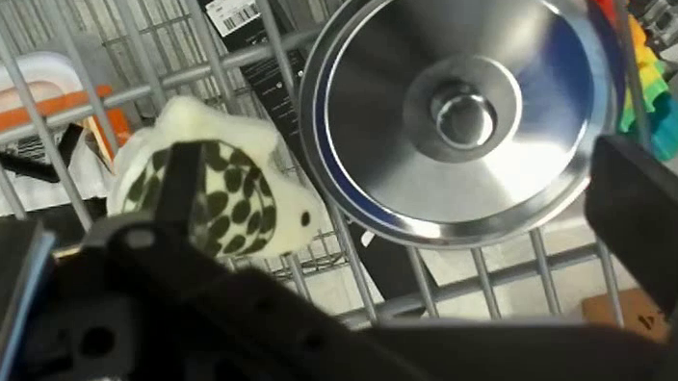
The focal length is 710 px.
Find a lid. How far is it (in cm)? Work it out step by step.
Pixel: (400, 61)
Edge pixels: (299, 98), (618, 98)
Span in the image = 618 - 299 = 319 px
Actual span: about 9.0 cm
Depth = focal length * actual span / span in the image = 710 * 9.0 / 319 = 20.0 cm
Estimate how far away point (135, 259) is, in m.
0.107
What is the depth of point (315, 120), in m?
0.217
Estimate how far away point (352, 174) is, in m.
0.222
